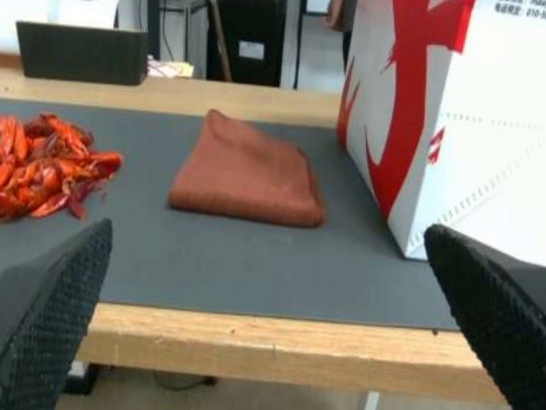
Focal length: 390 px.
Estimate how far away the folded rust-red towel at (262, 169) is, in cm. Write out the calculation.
Physical size ≈ 14.1 cm
Opposite edges: (187, 158), (316, 178)
Apparent size = √((316 - 187)² + (178 - 158)²) = 131 px
Distance from the camera = focal length · physical size / apparent size = 390 · 14.1 / 131 = 42.0 cm
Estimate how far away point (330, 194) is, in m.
0.426
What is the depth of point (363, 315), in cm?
27.3
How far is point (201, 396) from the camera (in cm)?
119.7
